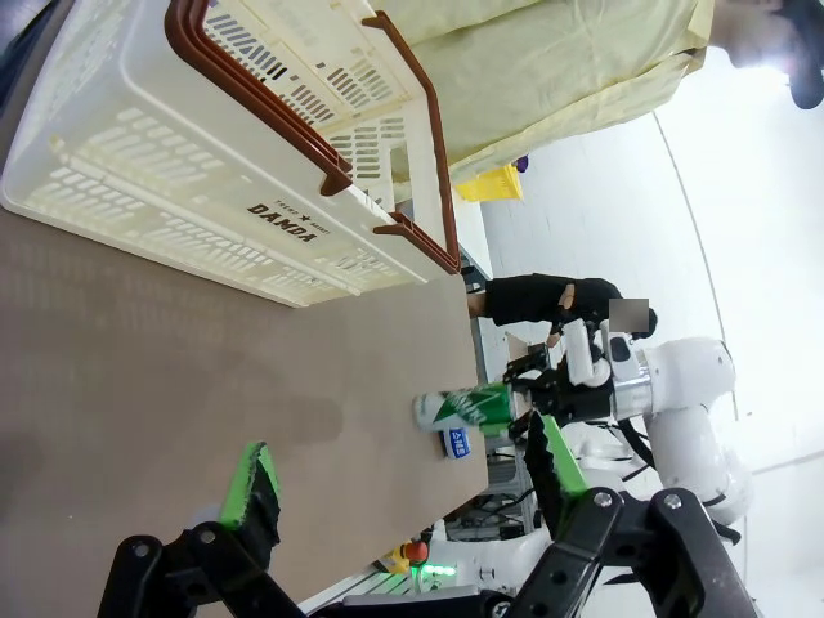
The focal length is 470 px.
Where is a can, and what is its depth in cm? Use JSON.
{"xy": [477, 406], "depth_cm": 59.9}
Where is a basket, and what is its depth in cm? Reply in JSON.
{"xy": [189, 131], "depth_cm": 21.1}
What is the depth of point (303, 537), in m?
0.471
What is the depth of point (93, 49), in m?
0.186
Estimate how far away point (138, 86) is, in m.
0.171
